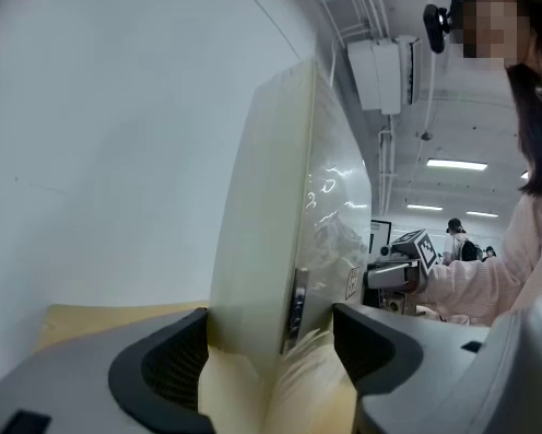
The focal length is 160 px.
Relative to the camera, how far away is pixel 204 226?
49.8 centimetres

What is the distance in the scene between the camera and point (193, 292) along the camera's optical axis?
0.476 m

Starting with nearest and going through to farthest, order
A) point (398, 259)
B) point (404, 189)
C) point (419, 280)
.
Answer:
point (419, 280) < point (398, 259) < point (404, 189)

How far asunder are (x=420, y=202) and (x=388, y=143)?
374.8 cm

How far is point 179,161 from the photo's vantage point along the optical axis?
411mm

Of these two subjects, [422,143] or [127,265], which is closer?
[127,265]

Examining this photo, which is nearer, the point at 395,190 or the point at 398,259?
the point at 398,259

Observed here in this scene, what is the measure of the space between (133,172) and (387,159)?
3.302 meters

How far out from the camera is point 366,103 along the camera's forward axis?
159.0cm

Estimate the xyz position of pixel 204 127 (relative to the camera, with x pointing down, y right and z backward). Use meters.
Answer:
(-0.272, -0.200, -0.452)

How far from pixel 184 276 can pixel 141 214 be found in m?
0.217

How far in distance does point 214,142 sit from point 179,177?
0.161 meters

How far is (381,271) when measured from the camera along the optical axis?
0.658 feet

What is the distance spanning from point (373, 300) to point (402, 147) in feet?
14.258

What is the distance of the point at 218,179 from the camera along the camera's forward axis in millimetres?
518

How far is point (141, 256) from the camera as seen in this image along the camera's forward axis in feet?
1.146

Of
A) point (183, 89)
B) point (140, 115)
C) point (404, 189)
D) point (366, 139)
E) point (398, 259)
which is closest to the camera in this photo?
point (398, 259)

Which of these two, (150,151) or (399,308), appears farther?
(150,151)

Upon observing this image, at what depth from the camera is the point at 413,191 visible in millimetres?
4191

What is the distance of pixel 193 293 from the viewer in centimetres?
47.6

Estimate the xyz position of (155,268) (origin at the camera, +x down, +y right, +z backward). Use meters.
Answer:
(0.134, -0.310, -0.380)

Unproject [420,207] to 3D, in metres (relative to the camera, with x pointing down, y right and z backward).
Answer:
(-0.389, 4.856, -4.255)

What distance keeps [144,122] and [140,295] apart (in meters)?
0.435
